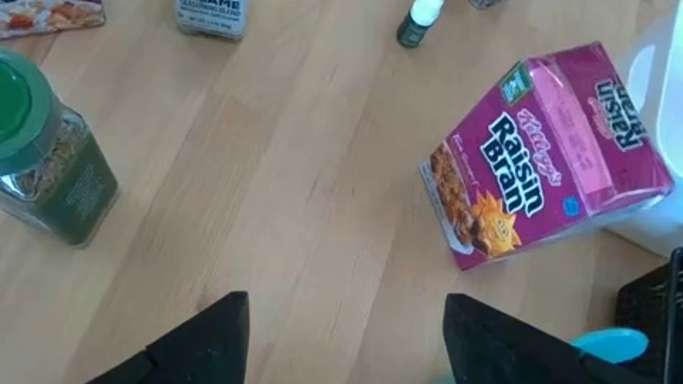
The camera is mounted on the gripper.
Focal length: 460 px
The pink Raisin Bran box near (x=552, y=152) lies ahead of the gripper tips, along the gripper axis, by 0.090 m.
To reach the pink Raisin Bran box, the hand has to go right.
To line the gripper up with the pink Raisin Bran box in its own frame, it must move 0.022 m up.
